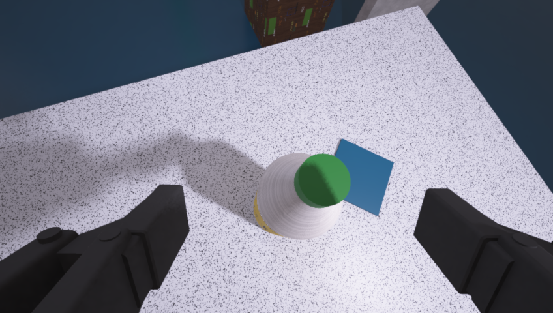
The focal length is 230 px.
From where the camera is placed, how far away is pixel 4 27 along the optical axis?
1.340m

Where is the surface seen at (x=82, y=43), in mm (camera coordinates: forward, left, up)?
(1369, 1132, 660)

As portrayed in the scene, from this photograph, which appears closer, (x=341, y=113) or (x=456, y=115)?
(x=341, y=113)

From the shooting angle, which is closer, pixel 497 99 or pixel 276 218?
pixel 276 218

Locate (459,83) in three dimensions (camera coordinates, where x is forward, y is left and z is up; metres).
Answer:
(0.425, -0.331, 0.132)

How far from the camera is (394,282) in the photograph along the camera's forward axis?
0.312 meters

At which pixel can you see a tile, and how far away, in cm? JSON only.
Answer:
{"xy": [364, 176], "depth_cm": 34.6}

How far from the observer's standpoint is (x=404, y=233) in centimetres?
33.3

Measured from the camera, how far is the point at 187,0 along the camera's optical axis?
155.0 cm

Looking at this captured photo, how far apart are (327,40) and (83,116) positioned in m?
0.401

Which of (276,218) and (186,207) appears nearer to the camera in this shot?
(276,218)

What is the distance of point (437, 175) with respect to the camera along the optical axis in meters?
0.366

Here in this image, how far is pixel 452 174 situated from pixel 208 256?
0.383 metres

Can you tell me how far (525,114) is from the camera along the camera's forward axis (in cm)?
160.9

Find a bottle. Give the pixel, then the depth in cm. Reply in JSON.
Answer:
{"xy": [310, 186], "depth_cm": 12.8}

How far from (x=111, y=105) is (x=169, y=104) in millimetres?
79

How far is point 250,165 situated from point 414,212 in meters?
0.249

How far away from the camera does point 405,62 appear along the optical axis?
425 millimetres

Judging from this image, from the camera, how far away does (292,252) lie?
308 millimetres
